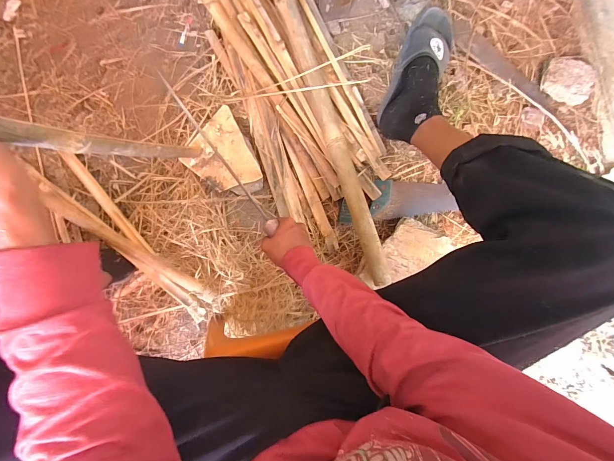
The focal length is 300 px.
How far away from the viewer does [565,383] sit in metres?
0.749

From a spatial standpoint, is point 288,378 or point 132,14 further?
point 132,14

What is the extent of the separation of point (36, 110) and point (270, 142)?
0.505 meters

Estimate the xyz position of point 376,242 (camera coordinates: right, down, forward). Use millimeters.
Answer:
(140, 24, 597)

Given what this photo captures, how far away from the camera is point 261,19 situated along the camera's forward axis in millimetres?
607

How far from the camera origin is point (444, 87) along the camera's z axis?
0.660m

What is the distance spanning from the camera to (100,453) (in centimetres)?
22.9

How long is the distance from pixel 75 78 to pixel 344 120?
589 millimetres

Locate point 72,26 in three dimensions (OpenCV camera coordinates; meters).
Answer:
(-0.502, -0.438, 0.635)

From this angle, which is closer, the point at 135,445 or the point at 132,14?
the point at 135,445

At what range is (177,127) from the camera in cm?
65.6

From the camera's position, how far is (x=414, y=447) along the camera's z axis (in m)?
0.217

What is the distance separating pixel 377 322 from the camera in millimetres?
352

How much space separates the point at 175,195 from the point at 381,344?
535 mm

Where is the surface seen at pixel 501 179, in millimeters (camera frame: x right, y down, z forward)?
(267, -70, 406)

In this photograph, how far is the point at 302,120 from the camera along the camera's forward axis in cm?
62.9

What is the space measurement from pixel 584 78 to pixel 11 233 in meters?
1.016

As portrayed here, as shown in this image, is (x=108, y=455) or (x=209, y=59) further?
(x=209, y=59)

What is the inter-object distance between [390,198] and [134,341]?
2.165 feet

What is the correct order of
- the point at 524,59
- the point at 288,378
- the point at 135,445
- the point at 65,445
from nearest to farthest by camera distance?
1. the point at 65,445
2. the point at 135,445
3. the point at 288,378
4. the point at 524,59

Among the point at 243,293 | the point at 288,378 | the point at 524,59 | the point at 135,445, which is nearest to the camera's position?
the point at 135,445

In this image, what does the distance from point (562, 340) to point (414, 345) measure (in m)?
0.158

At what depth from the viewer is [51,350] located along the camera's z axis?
221mm
